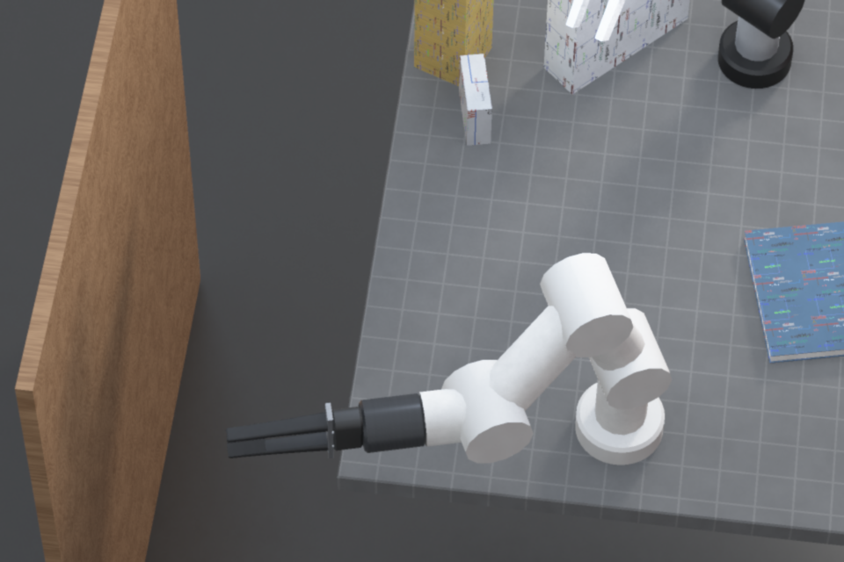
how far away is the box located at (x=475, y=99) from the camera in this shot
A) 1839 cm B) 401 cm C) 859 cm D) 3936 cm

B

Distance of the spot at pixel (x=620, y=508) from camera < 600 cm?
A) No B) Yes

B

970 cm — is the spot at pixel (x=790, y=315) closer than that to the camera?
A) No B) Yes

B

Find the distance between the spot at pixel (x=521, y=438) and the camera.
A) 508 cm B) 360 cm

B

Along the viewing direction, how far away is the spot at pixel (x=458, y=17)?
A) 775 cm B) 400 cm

B

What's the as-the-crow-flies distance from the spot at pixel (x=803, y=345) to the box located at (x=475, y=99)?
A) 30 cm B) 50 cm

B

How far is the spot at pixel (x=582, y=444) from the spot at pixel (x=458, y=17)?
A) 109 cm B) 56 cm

B

